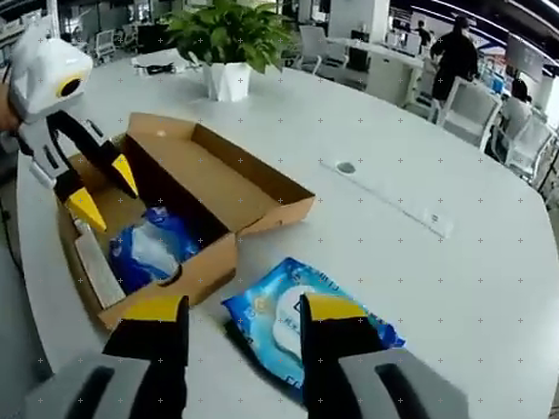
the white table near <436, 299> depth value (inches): 12.1
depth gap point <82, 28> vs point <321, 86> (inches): 95.1
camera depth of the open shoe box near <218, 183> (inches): 13.7
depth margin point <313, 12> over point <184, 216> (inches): 168.6
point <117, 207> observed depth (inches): 14.2
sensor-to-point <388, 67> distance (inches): 97.4
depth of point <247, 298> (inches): 9.9
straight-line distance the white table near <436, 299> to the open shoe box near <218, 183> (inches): 14.4
